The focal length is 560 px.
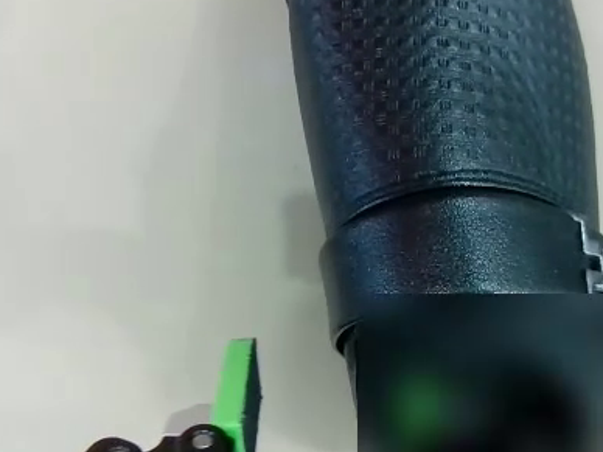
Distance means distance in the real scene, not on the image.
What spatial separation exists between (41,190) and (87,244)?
0.099 feet

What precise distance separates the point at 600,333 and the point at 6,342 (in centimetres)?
25.5

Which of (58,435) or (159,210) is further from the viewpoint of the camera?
(58,435)

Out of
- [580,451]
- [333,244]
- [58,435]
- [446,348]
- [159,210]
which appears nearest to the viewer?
[580,451]

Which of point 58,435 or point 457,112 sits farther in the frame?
point 58,435

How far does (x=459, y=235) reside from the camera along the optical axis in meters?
0.118

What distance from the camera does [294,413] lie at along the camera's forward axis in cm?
23.9

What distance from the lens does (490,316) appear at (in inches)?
4.32

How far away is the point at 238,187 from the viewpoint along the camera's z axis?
20.6 cm

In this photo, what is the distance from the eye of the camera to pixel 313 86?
14.4cm

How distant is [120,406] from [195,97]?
0.498 feet

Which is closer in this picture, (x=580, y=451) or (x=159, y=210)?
(x=580, y=451)

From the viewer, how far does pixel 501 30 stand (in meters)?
0.130

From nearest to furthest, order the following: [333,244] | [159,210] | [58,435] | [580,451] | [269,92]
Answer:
[580,451]
[333,244]
[269,92]
[159,210]
[58,435]

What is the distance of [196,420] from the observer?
247 millimetres

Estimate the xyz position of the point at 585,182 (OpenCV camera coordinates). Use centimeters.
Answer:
(7.4, -1.1, 13.5)

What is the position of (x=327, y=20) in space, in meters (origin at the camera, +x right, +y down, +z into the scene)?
(0.006, -0.052, 0.138)

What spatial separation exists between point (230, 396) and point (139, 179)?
0.389 feet

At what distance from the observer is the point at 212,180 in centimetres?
20.6

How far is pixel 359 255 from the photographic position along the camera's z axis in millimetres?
127

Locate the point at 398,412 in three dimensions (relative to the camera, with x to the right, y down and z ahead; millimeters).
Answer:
(19, 37, 106)

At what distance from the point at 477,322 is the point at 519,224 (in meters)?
0.025

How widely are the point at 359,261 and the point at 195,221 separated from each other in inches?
4.03
